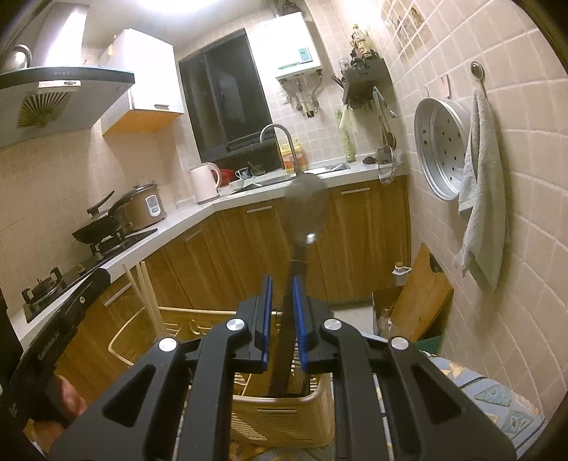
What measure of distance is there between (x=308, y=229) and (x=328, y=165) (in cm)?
146.1

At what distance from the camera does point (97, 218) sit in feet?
2.201

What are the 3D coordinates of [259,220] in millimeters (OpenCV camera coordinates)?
(-131, -54, 1162)

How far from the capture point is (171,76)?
45.25 inches

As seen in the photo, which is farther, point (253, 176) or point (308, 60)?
point (253, 176)

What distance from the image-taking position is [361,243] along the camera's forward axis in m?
1.092

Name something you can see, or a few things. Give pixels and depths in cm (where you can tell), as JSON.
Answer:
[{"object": "grey spoon", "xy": [306, 209], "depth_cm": 13.6}, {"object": "cloth", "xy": [497, 394]}, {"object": "basket", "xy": [284, 418]}]

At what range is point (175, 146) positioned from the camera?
144.0cm

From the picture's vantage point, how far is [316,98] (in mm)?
1343

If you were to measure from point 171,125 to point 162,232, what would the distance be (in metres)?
1.072

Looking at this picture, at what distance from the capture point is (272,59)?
1.182m

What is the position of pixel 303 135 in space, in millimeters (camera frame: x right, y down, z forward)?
(144, -694, 1478)

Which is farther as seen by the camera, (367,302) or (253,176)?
(253,176)

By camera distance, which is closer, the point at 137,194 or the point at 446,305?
the point at 446,305

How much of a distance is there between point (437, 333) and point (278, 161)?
4.988ft

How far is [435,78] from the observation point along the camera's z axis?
36.3 centimetres

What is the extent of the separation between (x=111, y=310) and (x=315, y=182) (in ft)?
2.404

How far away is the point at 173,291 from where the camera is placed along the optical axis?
80.8 cm
